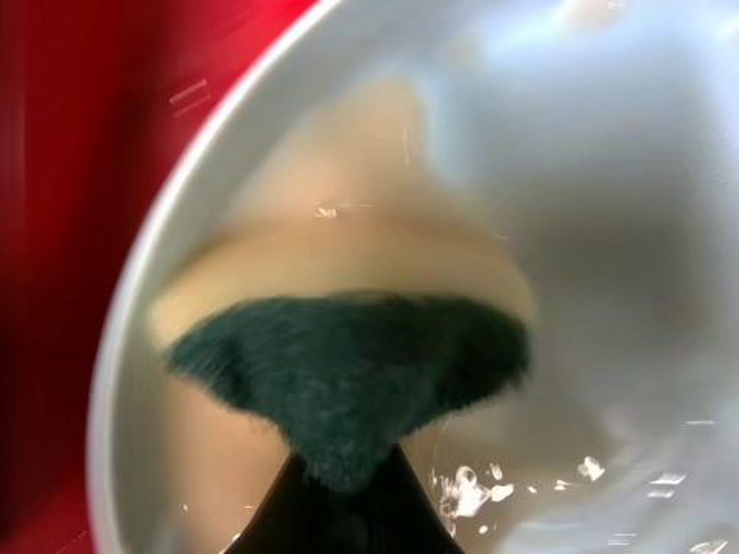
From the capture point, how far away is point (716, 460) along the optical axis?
0.12 meters

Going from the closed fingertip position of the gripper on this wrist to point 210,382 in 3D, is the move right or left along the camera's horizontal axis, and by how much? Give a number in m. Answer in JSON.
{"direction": "left", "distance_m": 0.027}

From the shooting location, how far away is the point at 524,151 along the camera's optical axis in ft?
0.32

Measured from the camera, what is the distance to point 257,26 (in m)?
0.08

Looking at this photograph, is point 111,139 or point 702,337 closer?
point 111,139

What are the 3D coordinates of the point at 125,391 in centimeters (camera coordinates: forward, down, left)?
(9.6, 2.3, 4.8)

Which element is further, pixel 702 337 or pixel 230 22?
pixel 702 337

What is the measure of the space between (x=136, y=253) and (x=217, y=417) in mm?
37

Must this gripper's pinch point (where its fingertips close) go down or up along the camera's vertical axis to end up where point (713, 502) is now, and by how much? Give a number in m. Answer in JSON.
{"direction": "down", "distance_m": 0.020}

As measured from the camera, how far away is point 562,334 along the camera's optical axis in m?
0.10

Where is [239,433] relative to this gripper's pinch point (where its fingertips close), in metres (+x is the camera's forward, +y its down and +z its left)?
(0.007, -0.002, 0.022)

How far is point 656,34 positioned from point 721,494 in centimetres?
10.6

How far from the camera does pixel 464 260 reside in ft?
0.33

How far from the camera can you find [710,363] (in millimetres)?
111

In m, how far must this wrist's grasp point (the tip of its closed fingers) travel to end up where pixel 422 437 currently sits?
0.02

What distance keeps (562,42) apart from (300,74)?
0.05m

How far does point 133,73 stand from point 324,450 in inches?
2.78

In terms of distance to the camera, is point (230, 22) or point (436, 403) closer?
point (230, 22)

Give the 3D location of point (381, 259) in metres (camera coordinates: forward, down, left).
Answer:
(0.098, -0.003, -0.002)

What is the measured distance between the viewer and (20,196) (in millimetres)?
83

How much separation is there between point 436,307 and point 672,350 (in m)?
0.05

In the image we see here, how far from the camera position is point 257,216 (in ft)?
0.30

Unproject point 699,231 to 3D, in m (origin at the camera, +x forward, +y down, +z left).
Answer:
(0.104, -0.009, -0.068)

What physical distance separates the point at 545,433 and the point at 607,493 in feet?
0.08

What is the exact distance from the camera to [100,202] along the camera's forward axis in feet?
0.28
